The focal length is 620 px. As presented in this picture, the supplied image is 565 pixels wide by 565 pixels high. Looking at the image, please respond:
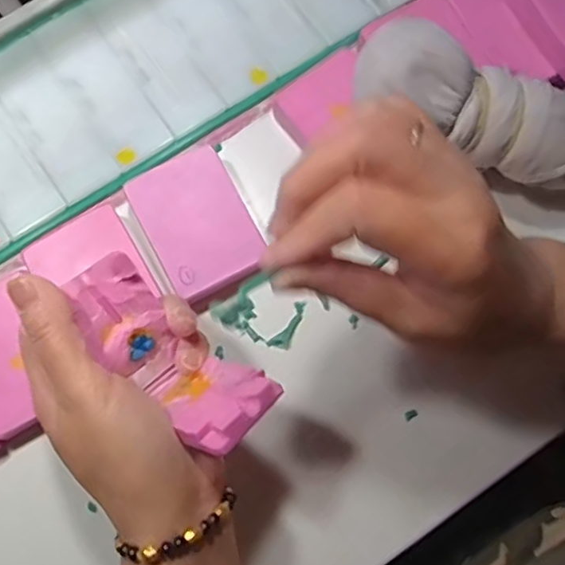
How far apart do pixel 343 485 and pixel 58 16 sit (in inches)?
13.20

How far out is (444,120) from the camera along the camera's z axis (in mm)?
320

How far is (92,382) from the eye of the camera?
10.03 inches

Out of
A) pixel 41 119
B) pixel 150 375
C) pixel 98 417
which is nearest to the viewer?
pixel 98 417

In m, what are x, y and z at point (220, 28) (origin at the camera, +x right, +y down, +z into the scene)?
(-0.040, -0.162, 0.395)

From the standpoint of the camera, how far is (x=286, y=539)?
1.108ft

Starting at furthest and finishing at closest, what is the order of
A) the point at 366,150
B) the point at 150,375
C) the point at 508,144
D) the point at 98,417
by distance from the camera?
the point at 508,144 → the point at 150,375 → the point at 98,417 → the point at 366,150

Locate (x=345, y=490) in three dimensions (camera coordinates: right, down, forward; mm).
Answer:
(35, 115, 345)

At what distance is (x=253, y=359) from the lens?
356 mm

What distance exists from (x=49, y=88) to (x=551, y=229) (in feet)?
1.046

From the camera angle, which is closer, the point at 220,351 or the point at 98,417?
the point at 98,417

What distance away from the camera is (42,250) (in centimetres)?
34.6

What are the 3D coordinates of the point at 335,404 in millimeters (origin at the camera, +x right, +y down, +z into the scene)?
(30, 69, 353)

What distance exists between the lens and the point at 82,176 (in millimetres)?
367

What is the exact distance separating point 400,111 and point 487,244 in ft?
0.194

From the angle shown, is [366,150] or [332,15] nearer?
[366,150]

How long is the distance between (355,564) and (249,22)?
0.330 m

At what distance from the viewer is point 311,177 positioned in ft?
0.717

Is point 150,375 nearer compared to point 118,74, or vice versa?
point 150,375

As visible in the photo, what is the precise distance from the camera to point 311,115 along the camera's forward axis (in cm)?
37.8

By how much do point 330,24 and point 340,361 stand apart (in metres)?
0.214

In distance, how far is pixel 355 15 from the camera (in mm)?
400

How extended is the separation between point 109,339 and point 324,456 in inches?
5.55
